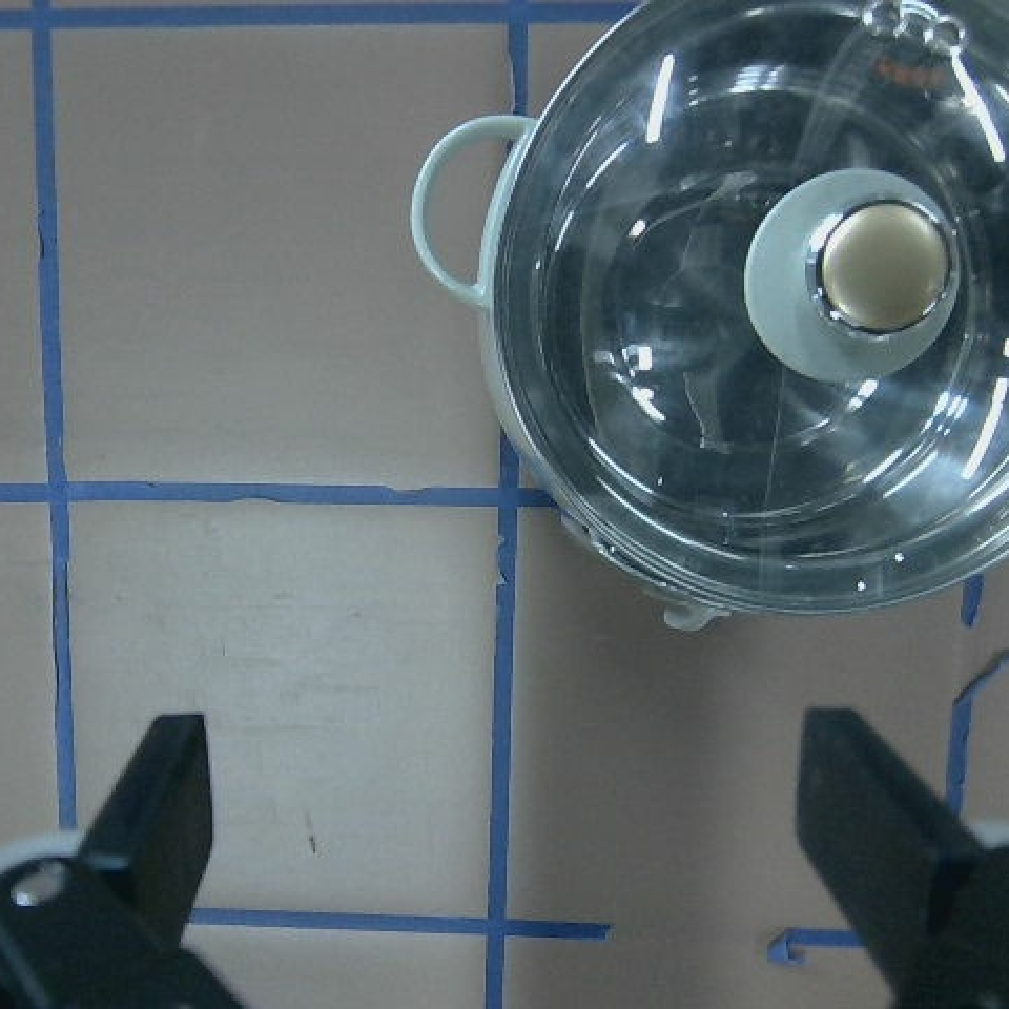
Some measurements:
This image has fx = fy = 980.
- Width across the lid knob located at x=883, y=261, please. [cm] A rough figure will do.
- ~4 cm
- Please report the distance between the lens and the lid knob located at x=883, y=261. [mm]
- ~297 mm
